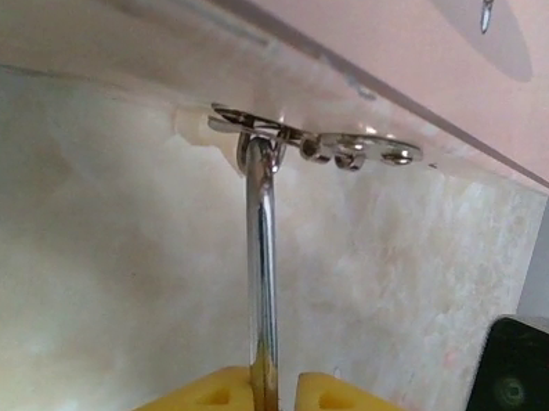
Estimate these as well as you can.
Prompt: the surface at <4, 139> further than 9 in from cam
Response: No

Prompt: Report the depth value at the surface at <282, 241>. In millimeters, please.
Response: 206 mm

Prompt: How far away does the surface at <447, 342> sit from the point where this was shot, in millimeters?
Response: 421 mm

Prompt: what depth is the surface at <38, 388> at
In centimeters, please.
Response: 13.0 cm

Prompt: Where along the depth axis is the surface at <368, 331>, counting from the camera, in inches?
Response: 11.4 in

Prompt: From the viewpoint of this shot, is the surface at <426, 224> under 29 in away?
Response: Yes

